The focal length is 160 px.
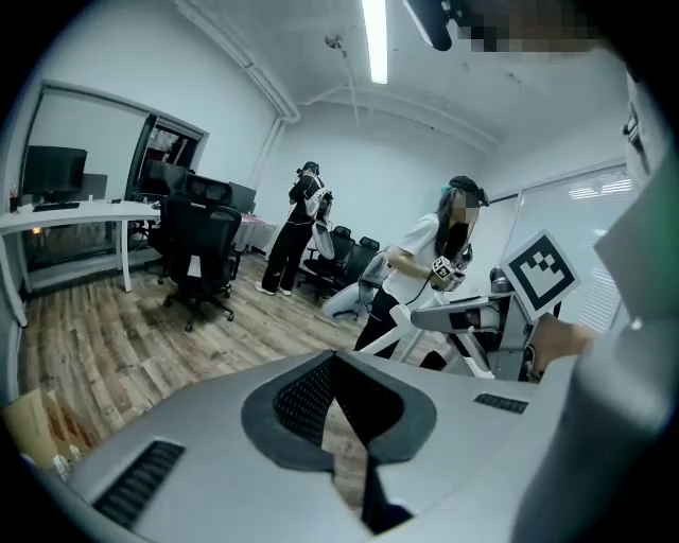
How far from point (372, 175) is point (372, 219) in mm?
759

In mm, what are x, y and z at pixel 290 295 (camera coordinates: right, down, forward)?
(-663, 320, 2197)

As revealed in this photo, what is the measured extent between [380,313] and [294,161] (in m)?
3.13

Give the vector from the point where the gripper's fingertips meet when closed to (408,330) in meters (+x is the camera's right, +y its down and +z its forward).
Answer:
(0.094, 0.029, 0.102)

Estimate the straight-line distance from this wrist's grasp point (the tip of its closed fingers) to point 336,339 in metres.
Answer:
1.72

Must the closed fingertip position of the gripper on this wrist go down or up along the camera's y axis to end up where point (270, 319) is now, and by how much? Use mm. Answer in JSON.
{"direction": "down", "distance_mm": 438}

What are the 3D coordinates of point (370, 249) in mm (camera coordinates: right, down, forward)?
(555, -382, 2624)

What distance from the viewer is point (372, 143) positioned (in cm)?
232.6

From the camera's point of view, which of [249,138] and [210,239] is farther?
[249,138]

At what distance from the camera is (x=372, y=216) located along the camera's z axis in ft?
8.51

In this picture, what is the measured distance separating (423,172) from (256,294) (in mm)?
3172

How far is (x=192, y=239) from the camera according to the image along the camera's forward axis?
0.81 metres

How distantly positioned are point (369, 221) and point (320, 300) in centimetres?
154.0

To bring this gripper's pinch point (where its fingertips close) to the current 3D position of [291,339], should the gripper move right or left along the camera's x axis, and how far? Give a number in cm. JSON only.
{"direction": "left", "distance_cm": 44.6}

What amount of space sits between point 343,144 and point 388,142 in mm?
803

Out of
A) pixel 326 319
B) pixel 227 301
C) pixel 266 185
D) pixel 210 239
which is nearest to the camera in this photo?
pixel 210 239

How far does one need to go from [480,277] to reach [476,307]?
2.32m

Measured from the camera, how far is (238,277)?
80.80 inches

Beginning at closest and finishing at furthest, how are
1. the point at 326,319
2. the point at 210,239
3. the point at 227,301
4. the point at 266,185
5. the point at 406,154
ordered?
the point at 210,239
the point at 227,301
the point at 326,319
the point at 406,154
the point at 266,185

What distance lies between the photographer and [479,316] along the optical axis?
5.05 inches

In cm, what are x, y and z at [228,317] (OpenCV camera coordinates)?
(-100.1, 41.6, 129.0)

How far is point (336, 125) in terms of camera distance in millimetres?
2362

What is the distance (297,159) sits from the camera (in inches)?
103.77

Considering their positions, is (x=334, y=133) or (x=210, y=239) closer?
(x=210, y=239)

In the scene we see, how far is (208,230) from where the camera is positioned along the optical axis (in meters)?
0.83

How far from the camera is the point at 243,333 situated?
1248 millimetres
